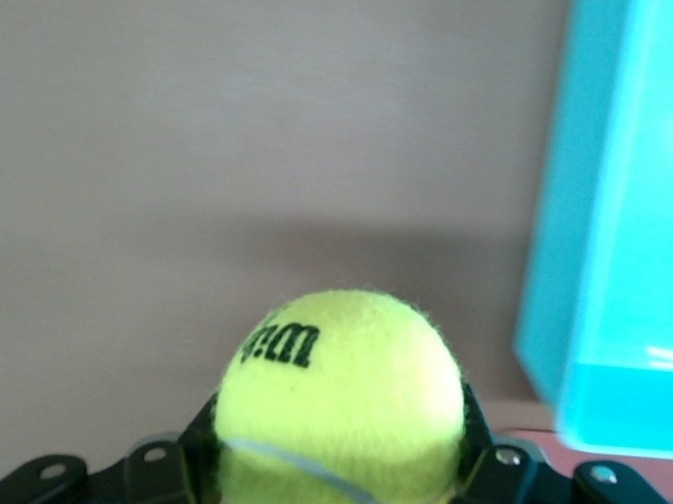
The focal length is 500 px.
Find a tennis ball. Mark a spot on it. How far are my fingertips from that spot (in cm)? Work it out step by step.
Where the fingertips would meet: at (350, 406), depth: about 16.4 cm
Tennis ball: at (341, 397), depth: about 10.7 cm
Forward = object depth - fingertip depth = 10.7 - 16.4 = -5.7 cm
Right of the fingertips: about 0.2 cm
Down from the fingertips: about -2.3 cm
Total distance = sqrt(forward^2 + right^2 + down^2) = sqrt((-5.7)^2 + 0.2^2 + (-2.3)^2) = 6.1 cm
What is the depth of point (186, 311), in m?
0.339
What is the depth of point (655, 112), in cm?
34.1
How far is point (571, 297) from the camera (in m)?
0.261
